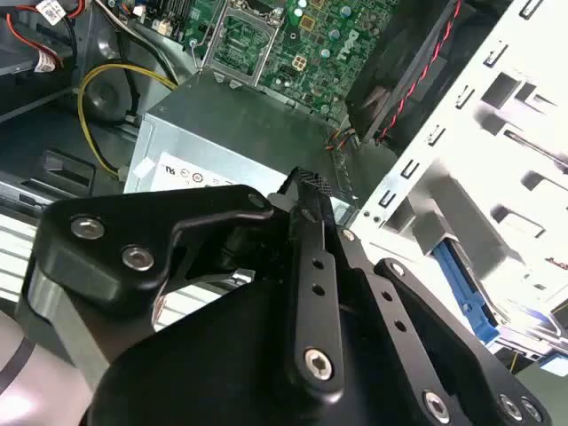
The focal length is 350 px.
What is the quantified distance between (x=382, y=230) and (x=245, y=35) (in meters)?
0.261

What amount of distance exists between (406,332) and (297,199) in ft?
0.234

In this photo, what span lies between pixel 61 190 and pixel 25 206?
0.079 ft

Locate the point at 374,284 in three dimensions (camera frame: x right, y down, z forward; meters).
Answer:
(0.026, 0.021, 0.100)

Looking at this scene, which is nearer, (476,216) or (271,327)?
(271,327)

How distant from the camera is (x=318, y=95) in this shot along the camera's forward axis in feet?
1.070

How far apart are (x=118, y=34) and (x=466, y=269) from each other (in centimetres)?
38.8

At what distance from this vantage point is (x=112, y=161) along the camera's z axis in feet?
1.034

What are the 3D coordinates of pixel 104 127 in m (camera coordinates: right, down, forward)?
(-0.183, -0.085, 0.357)

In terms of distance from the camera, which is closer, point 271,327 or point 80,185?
point 271,327

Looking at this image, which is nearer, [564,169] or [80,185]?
[80,185]

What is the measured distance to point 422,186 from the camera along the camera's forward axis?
385mm

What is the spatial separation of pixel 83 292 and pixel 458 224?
0.332 metres

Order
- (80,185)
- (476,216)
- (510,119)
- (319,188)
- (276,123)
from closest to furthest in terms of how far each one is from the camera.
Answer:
(319,188)
(80,185)
(276,123)
(476,216)
(510,119)

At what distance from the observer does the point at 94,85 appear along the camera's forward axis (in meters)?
0.337

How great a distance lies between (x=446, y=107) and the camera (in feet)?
0.572

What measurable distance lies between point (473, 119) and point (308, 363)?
35.2 centimetres

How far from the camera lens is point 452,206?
1.153ft

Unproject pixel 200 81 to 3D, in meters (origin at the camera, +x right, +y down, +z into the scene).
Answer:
(-0.066, -0.104, 0.282)

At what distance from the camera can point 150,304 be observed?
0.074 meters

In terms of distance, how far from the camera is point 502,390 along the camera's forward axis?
3.30 inches

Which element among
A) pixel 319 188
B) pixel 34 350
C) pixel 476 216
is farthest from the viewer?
pixel 34 350

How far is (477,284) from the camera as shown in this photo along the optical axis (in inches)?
12.55
